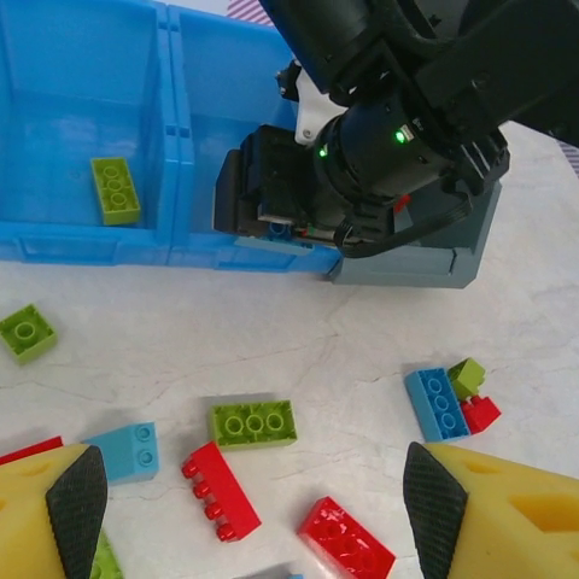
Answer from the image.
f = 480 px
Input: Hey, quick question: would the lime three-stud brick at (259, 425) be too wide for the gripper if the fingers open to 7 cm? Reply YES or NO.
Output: NO
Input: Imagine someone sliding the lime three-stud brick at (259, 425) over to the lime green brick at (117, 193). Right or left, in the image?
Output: Left
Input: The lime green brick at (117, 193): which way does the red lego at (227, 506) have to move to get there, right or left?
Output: Left
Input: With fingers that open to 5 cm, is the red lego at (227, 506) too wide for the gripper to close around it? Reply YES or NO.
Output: NO
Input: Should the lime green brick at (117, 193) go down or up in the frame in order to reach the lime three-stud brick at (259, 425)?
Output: Down
